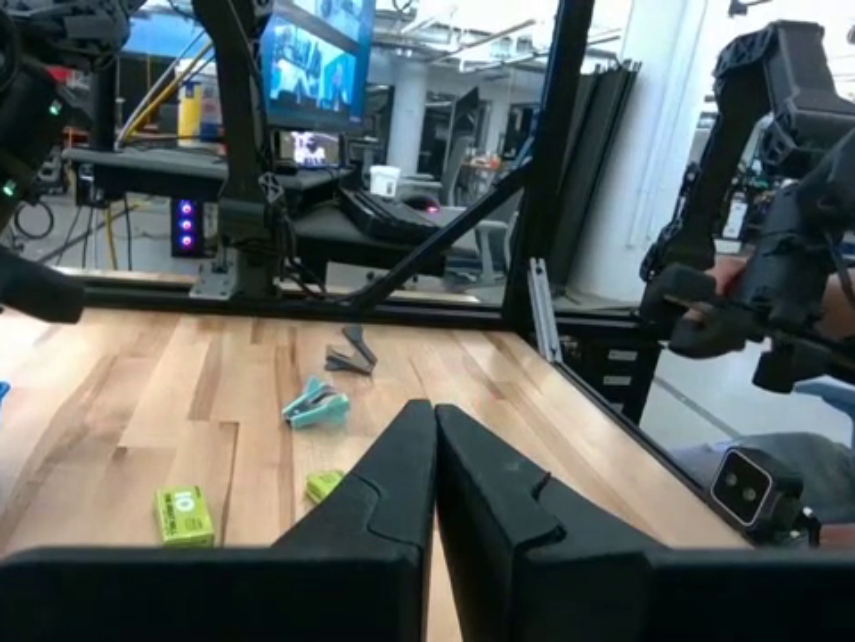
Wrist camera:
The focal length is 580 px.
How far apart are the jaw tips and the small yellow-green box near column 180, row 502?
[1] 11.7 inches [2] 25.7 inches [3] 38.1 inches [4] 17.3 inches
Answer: 1
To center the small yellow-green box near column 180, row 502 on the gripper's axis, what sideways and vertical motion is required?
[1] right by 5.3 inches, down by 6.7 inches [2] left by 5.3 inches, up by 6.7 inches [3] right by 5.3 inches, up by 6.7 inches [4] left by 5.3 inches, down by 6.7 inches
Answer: 4
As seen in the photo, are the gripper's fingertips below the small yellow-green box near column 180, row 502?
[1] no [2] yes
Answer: 1
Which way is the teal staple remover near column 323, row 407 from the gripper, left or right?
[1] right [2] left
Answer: 2
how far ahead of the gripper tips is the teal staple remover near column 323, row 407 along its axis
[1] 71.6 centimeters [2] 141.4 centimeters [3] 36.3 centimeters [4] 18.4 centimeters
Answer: 3
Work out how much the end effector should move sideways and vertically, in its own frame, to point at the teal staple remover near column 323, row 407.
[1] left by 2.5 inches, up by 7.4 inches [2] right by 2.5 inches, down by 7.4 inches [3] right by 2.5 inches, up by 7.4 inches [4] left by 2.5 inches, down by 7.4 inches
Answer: 4
